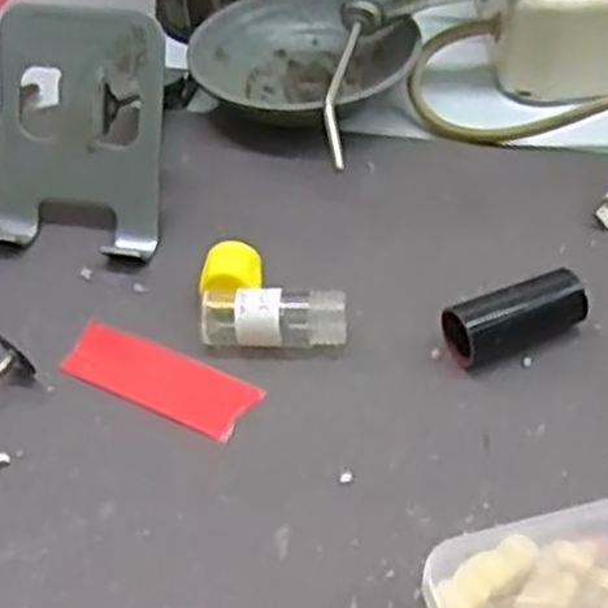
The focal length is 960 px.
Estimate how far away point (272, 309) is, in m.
0.283
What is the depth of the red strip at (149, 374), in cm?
28.1
